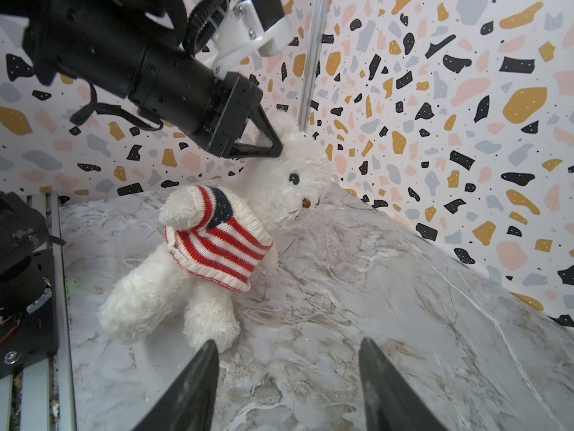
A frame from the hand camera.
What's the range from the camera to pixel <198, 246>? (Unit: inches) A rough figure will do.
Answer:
11
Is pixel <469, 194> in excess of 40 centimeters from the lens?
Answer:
yep
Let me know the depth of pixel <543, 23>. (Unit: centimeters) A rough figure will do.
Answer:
43
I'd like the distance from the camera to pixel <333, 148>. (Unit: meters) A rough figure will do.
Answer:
0.84
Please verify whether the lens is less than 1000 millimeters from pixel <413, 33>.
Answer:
yep
